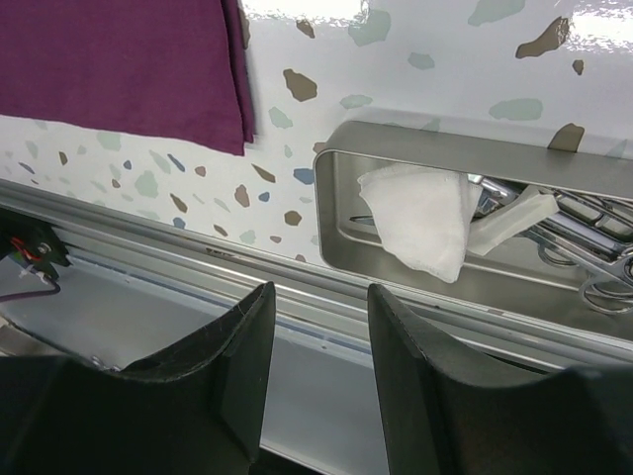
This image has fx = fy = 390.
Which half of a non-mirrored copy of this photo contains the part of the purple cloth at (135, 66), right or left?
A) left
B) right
A
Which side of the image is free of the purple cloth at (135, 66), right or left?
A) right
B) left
A
